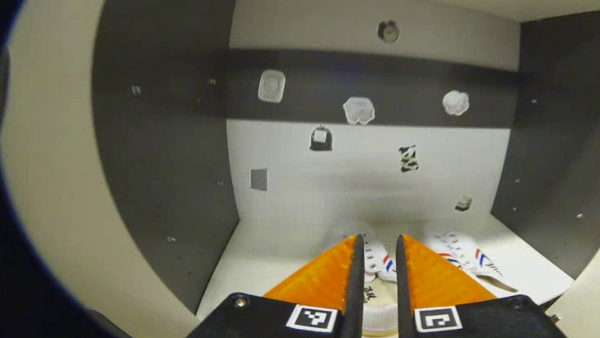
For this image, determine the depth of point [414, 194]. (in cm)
roughly 41.8 cm
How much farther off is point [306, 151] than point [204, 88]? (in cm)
roughly 9.6 cm
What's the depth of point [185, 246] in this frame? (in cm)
roughly 26.9 cm
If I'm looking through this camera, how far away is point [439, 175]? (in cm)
roughly 39.7 cm
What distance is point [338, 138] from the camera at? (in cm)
roughly 39.3 cm
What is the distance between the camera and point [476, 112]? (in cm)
roughly 34.0 cm
